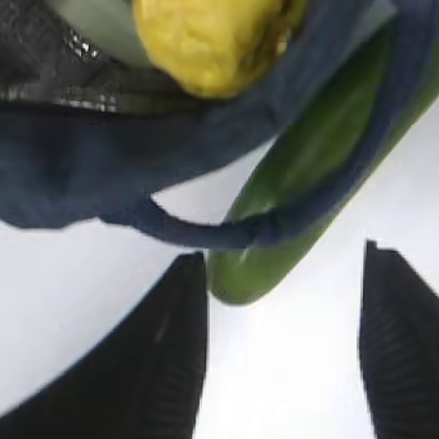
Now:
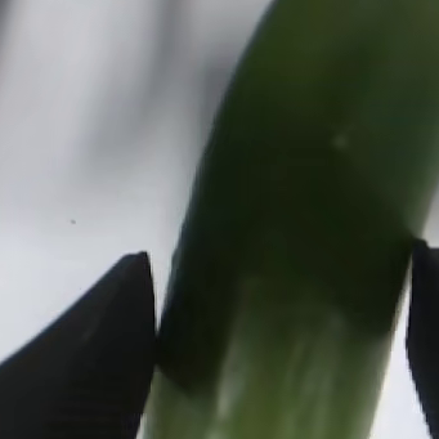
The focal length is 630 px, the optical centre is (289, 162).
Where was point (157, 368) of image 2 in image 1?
on the gripper
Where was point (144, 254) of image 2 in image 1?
on the gripper
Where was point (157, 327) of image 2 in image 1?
on the gripper
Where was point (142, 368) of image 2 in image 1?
on the gripper
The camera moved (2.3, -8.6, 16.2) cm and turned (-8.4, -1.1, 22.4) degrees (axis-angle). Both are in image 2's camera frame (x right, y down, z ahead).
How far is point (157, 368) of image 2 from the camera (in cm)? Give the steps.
In image 1: it moves with the camera, so can't triangulate
Depth ≈ 11.7 cm
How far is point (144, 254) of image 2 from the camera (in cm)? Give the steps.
In image 1: it moves with the camera, so can't triangulate
Depth ≈ 11.5 cm
